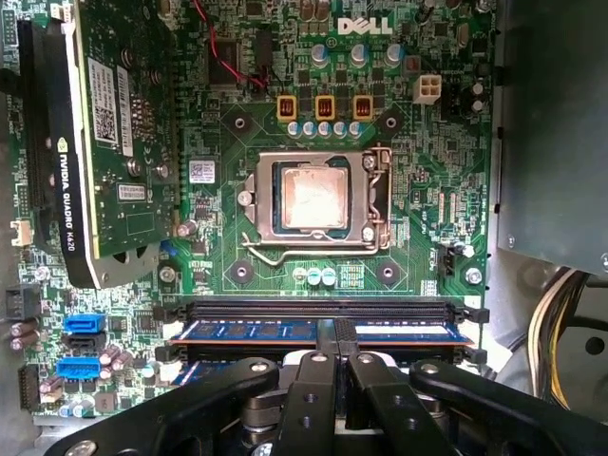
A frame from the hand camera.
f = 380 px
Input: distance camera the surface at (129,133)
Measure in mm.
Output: approx. 141 millimetres
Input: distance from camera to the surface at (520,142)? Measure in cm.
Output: approx. 17.5 centimetres
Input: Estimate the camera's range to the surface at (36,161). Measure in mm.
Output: approx. 183 millimetres
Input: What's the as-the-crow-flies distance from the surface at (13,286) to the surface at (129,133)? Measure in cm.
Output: approx. 11.5 centimetres
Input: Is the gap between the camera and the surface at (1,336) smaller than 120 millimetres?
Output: no
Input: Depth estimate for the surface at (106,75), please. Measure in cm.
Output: approx. 12.7 centimetres
